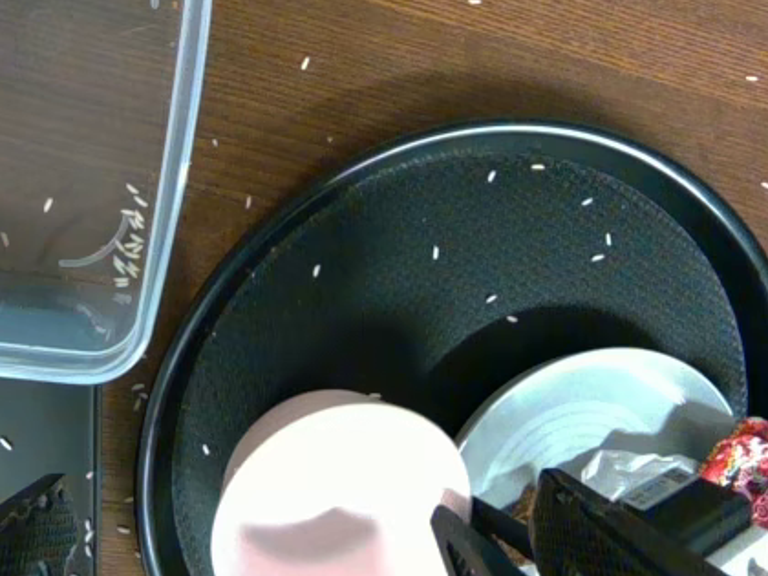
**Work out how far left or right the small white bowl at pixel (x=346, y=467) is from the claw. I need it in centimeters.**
1.8 cm right, approximately.

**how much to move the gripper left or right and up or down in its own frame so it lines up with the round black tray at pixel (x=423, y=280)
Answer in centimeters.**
Move the gripper 5.8 cm right and 5.3 cm down.

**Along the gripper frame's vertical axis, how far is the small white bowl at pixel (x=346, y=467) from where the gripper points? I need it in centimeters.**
The up/down move of the end effector in its own frame that lines it up with the small white bowl at pixel (x=346, y=467) is 12.2 cm down.

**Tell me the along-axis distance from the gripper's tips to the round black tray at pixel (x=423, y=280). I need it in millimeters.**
Around 200 mm forward.

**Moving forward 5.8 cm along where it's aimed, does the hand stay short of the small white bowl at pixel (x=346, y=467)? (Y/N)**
Y

